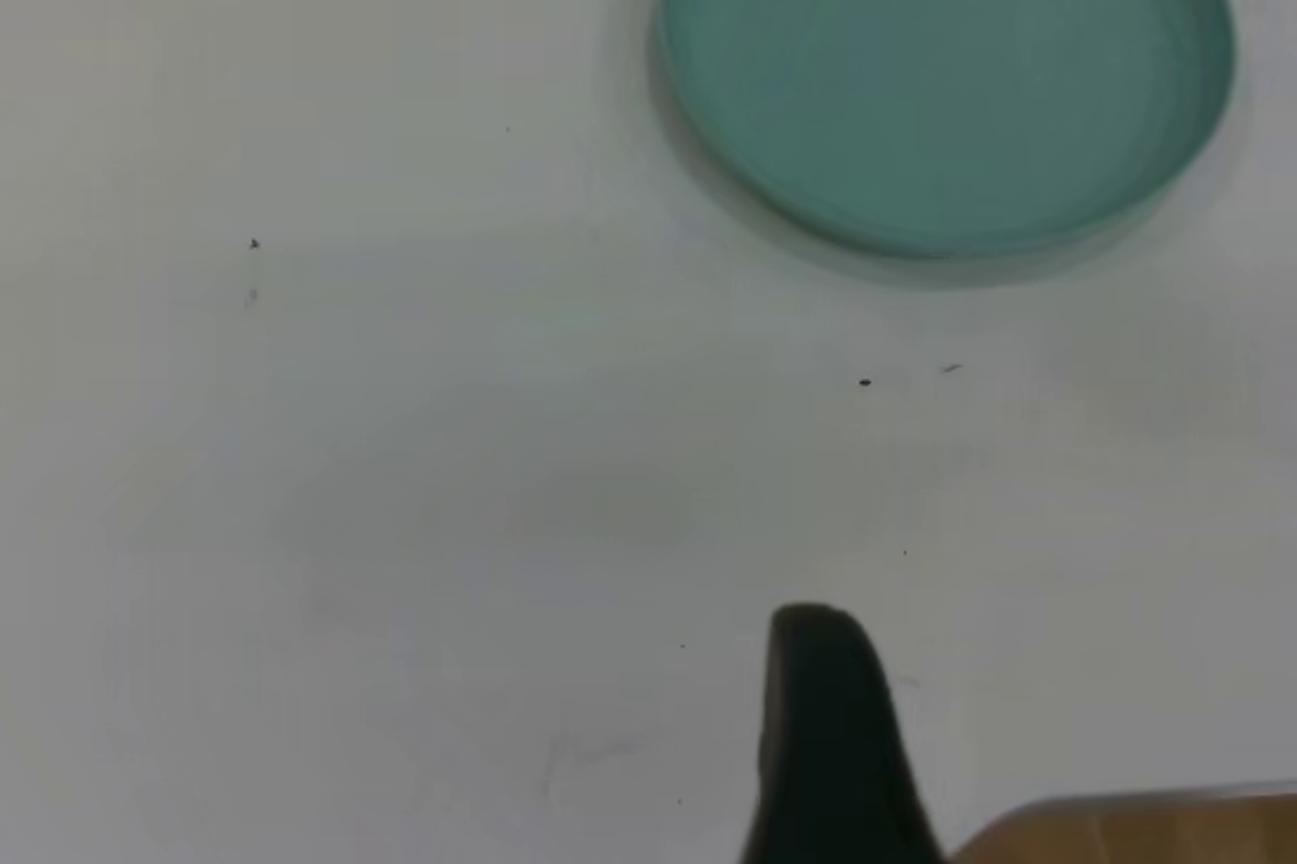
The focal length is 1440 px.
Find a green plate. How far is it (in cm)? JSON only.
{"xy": [945, 29], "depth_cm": 52.6}
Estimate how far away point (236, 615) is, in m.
0.440
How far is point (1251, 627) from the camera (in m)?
0.431
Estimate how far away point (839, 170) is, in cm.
50.1
